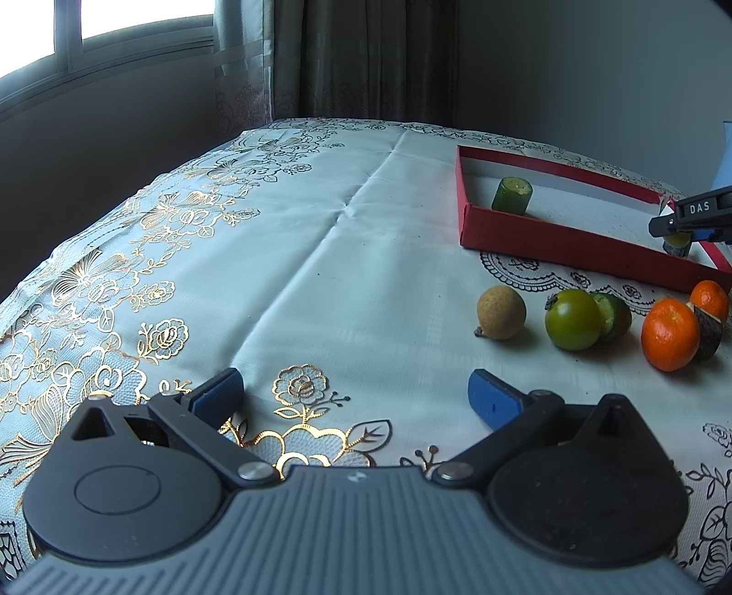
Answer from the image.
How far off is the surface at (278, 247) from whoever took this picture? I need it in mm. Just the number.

245

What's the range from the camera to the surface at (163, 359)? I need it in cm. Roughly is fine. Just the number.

16

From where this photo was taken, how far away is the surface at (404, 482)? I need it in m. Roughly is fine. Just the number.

0.06

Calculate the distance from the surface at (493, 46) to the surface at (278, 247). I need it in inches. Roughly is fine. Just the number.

49

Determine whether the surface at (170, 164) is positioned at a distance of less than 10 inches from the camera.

no

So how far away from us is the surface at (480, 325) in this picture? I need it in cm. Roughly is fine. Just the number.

18

